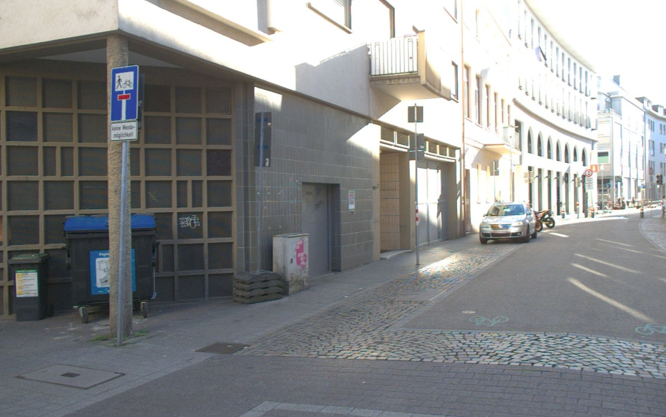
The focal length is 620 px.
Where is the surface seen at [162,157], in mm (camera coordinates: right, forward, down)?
(-2822, 10192, -805)

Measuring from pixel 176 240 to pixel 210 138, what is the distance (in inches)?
68.4

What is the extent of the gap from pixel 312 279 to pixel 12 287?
17.9ft

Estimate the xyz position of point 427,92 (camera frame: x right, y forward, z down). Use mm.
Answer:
(2554, 16590, -2980)

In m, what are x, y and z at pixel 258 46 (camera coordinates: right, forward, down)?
(-1.27, 10.55, -2.65)

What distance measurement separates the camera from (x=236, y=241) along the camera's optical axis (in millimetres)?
10596

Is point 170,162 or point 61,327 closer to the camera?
point 61,327

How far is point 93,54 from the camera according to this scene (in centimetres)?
919

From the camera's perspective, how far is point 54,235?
959cm

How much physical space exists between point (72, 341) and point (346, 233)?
755 cm

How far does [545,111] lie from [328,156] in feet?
143

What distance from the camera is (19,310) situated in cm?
900

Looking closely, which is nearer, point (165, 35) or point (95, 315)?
point (165, 35)

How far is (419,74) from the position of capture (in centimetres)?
1502

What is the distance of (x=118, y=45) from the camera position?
764cm

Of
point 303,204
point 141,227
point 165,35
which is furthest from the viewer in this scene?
point 303,204

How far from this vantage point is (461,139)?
25656mm

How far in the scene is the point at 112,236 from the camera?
874 cm

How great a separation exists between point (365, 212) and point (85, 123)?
24.7 feet

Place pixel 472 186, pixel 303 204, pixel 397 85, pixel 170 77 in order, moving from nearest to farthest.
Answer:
1. pixel 170 77
2. pixel 303 204
3. pixel 397 85
4. pixel 472 186

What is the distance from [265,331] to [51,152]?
4.40 metres

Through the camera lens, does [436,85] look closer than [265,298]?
No

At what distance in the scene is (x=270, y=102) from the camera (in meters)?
11.1
